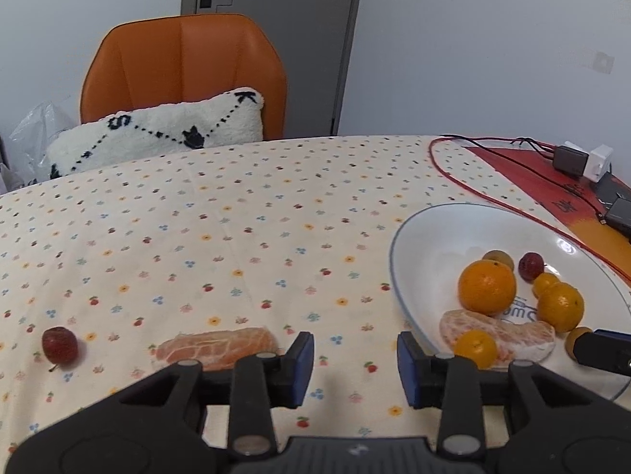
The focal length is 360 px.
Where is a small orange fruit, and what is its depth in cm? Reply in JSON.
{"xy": [488, 282], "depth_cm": 23.6}
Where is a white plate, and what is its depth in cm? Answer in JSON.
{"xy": [440, 239], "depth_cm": 29.1}
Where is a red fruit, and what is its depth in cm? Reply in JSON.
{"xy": [58, 341], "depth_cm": 15.5}
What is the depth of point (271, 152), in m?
0.43
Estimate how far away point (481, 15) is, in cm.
95.8
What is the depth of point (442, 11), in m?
1.10
